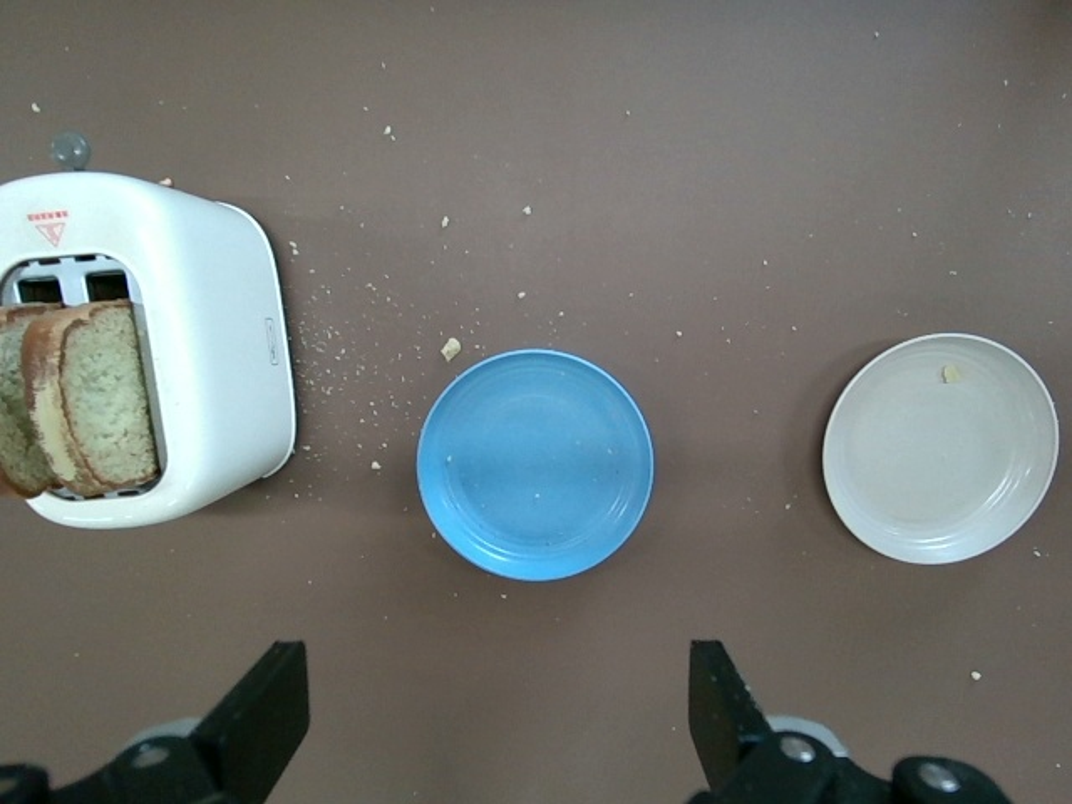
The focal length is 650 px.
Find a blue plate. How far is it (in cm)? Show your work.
Position in the image: (533, 453)
Endpoints: (417, 465), (652, 465)
Size in the image = 652 - 417 = 235 px
Actual size ≈ 19.7 cm
Distance from the camera = focal length · actual size / size in the image = 650 · 19.7 / 235 = 54.5 cm
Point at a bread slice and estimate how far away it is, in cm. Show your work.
Position in the image: (87, 401)
Endpoints: (72, 308), (102, 493)
Size in the image = √((102 - 72)² + (493 - 308)²) = 187 px
Actual size ≈ 10.4 cm
Distance from the camera = focal length · actual size / size in the image = 650 · 10.4 / 187 = 36.1 cm
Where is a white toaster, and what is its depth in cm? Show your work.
Position in the image: (84, 235)
Endpoints: (123, 176), (171, 517)
Size in the image = √((171 - 123)² + (517 - 176)²) = 344 px
Actual size ≈ 21.2 cm
Distance from the camera = focal length · actual size / size in the image = 650 · 21.2 / 344 = 40.1 cm
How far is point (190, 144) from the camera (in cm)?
53.0
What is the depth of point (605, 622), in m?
0.584
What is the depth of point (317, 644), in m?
0.590
